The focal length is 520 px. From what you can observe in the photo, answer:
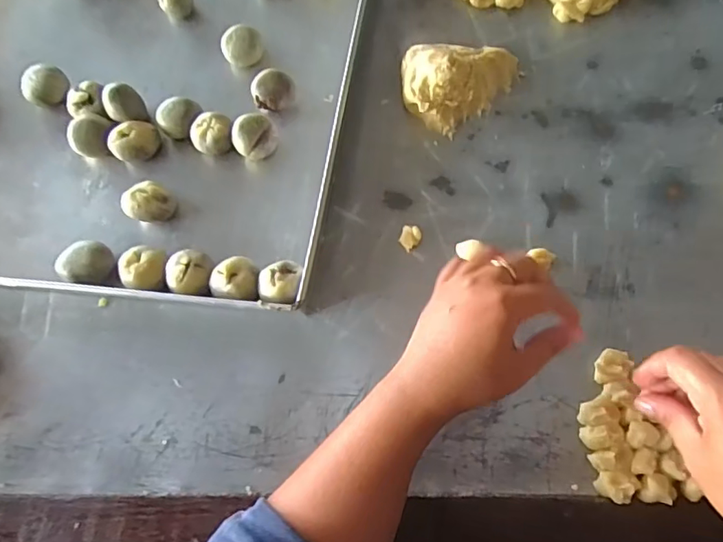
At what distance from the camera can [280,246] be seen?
18.06 inches

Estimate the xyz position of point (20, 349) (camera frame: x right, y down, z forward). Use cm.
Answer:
(-27.3, 6.4, 46.3)

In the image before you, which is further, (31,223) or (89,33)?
(89,33)

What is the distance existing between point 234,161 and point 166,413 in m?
0.238

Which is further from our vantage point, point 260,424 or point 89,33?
point 89,33

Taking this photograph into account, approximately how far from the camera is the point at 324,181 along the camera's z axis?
1.512 ft

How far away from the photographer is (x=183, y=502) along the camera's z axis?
39.1 cm

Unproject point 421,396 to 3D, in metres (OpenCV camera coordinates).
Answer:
(0.039, 0.079, 0.328)

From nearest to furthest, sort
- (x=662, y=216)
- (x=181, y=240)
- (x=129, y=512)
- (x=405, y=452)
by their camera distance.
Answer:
(x=405, y=452)
(x=129, y=512)
(x=662, y=216)
(x=181, y=240)

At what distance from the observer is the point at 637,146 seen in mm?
465

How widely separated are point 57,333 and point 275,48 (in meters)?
0.350

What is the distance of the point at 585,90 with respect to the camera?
1.643 ft

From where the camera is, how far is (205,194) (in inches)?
20.47

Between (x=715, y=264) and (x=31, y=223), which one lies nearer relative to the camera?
(x=715, y=264)

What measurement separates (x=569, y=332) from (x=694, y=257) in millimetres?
163

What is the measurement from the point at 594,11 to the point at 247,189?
396 mm

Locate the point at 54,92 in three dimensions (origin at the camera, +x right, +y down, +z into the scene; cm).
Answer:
(-28.7, -16.9, 54.2)

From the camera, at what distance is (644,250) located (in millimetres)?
423

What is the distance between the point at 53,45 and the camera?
1.934 ft

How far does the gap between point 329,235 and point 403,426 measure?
18.1 cm

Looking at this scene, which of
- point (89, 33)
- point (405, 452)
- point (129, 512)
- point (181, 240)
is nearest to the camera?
point (405, 452)

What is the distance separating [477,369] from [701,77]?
39.7cm

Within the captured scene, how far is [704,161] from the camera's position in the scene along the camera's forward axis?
1.463 feet
